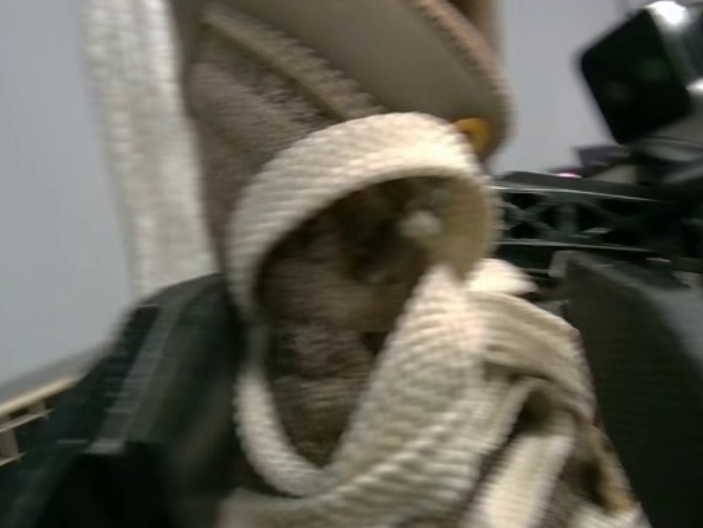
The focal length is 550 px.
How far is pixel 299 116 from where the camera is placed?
0.086 meters

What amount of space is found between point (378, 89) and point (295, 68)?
1.4cm

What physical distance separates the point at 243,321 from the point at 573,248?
0.087m

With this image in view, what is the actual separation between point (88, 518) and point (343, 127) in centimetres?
5.8

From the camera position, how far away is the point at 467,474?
79mm

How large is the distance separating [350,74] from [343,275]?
0.107ft

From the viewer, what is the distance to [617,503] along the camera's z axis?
90mm

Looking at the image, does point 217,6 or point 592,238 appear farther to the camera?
point 592,238

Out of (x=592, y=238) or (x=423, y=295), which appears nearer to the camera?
(x=423, y=295)

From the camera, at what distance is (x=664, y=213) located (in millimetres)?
140

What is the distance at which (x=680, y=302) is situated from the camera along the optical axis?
0.241 feet

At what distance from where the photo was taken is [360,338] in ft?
0.279

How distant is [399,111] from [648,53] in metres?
0.116

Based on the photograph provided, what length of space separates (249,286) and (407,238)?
2.6 centimetres

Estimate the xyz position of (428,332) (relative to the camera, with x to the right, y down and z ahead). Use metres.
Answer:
(0.011, 0.010, 0.080)

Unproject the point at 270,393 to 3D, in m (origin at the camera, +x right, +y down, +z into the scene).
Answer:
(-0.012, 0.020, 0.085)

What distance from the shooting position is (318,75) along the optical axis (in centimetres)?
8.6

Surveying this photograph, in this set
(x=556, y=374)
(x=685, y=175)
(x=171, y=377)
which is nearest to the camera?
(x=171, y=377)

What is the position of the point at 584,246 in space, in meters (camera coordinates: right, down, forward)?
(0.058, -0.004, 0.136)

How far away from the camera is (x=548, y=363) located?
9.3cm

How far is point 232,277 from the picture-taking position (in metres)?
0.081

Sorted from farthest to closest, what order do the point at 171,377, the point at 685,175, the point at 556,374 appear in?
1. the point at 685,175
2. the point at 556,374
3. the point at 171,377

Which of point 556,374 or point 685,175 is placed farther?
point 685,175
